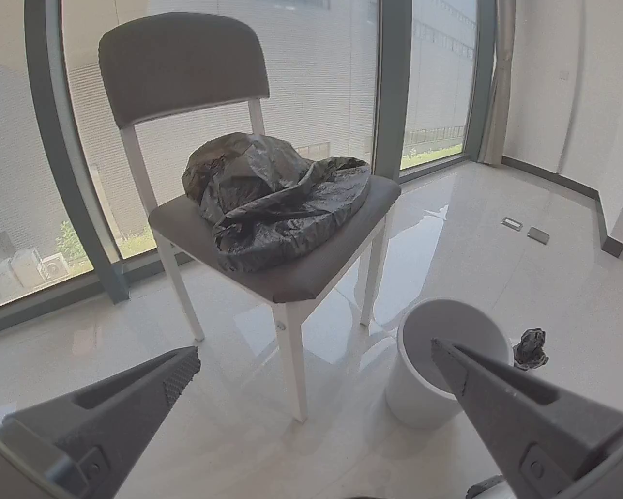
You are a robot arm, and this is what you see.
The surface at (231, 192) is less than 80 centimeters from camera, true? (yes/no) Yes
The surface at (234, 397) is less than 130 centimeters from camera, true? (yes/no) Yes
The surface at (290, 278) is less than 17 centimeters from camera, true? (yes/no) No
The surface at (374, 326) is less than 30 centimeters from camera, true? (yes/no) No
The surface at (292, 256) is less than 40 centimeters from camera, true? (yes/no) Yes
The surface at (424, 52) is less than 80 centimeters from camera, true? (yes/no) No
